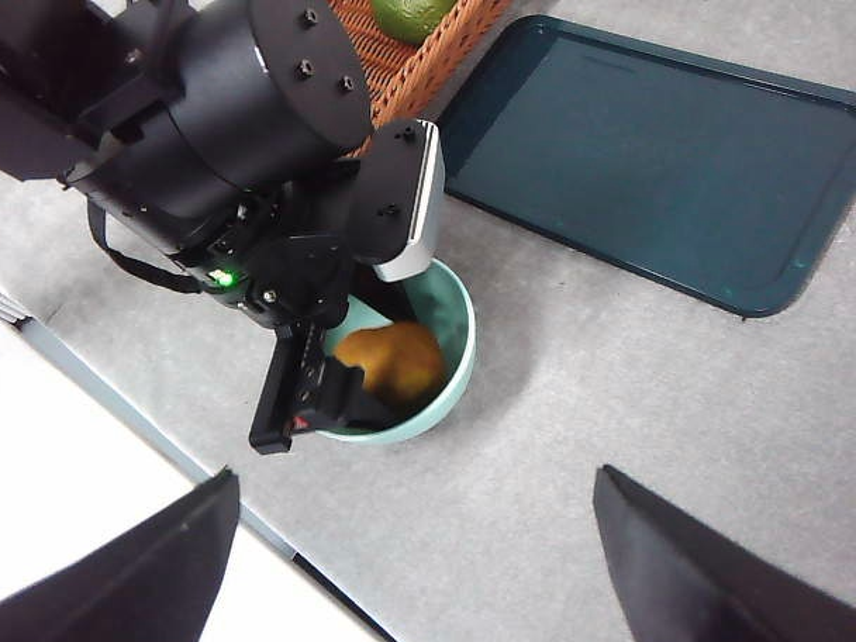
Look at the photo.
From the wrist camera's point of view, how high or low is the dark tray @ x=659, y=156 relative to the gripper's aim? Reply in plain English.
Should be 1.2 in up.
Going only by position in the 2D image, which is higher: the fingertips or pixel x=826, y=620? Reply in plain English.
In the 2D image, the fingertips appear higher than pixel x=826, y=620.
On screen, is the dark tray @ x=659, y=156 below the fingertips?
No.
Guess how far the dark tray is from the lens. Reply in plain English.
It's 16.2 in away.
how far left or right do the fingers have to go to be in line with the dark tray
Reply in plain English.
For the dark tray: 6.2 in right.
